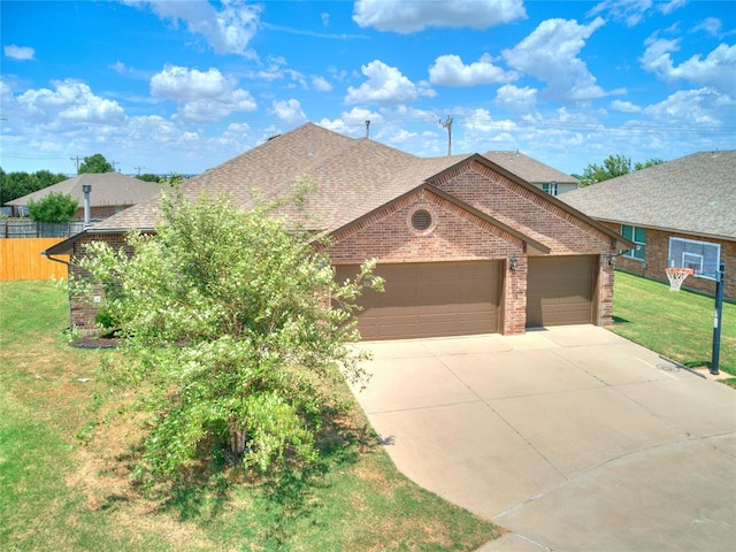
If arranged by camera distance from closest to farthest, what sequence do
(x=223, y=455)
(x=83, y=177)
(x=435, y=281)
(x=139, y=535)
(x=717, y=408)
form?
(x=139, y=535) → (x=223, y=455) → (x=717, y=408) → (x=435, y=281) → (x=83, y=177)

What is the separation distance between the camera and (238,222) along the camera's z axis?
310 inches

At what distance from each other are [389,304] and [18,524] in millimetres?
10183

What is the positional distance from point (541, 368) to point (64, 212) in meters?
34.8

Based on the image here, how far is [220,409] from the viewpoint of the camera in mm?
6762

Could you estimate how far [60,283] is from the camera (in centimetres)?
720

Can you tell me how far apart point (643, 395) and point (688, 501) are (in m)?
4.13

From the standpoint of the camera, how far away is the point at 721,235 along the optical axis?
21.0 metres

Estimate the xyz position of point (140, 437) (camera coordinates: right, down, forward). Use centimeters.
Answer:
(-379, 270, 952)

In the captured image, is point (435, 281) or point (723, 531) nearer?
point (723, 531)

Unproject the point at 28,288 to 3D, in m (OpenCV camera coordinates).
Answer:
(-14.27, 0.51, 23.95)

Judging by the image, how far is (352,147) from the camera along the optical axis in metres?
20.9

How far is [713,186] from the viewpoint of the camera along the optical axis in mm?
25500

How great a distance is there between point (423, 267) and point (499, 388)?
15.1ft

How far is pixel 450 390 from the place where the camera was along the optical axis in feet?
39.3

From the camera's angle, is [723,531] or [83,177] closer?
[723,531]

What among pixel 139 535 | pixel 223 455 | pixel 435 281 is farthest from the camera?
pixel 435 281

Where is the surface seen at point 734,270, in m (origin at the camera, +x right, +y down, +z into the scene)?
(13.67, -0.19, 21.28)

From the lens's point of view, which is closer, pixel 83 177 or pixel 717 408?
pixel 717 408

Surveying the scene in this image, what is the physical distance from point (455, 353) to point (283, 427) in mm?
8570

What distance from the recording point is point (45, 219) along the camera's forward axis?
37.1m

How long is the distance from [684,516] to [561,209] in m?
10.7

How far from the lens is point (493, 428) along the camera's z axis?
10148 millimetres
